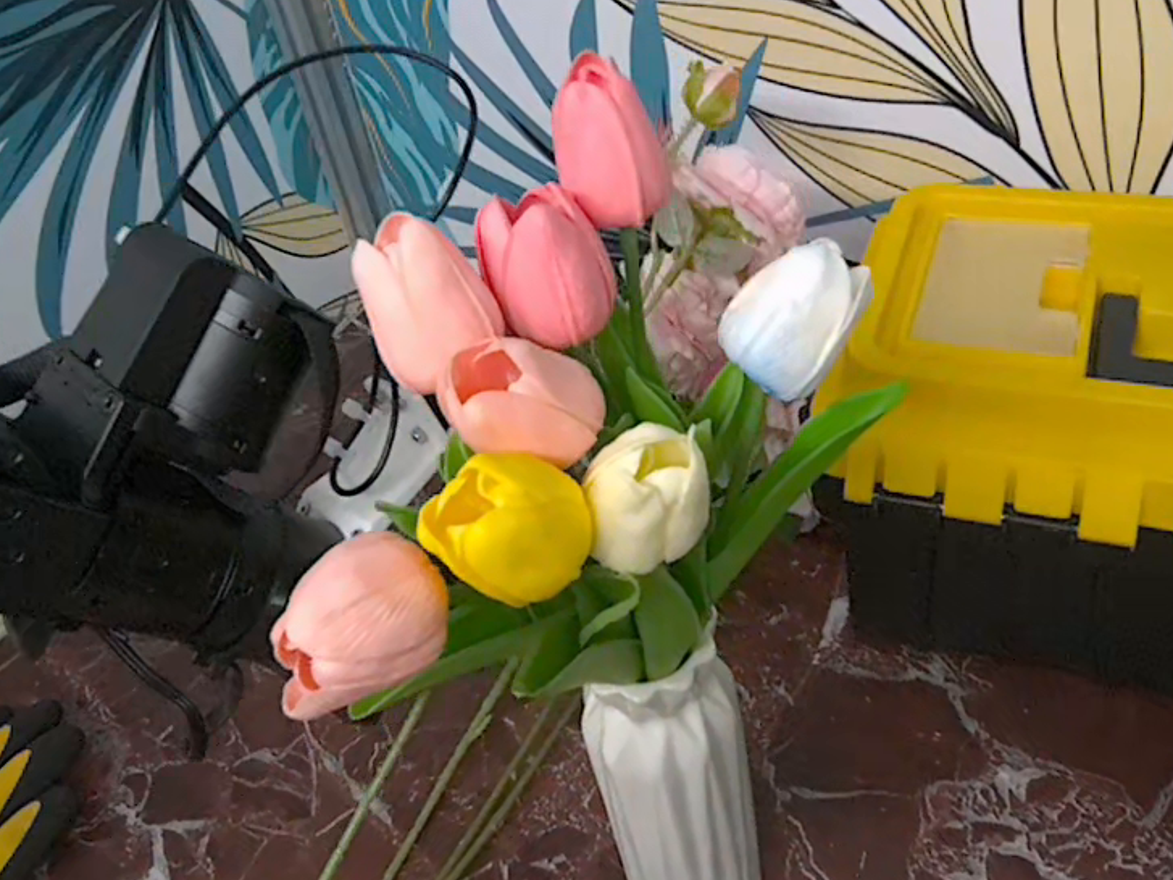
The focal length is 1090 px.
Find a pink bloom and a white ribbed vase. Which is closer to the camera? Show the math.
Pink bloom: at (549, 275), depth ≈ 30.0 cm
White ribbed vase: at (668, 732), depth ≈ 38.7 cm
Compare the depths: 30.0 < 38.7
Closer to the camera: pink bloom
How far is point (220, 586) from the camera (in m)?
0.390
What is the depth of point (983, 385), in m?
0.455
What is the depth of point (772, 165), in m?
0.700
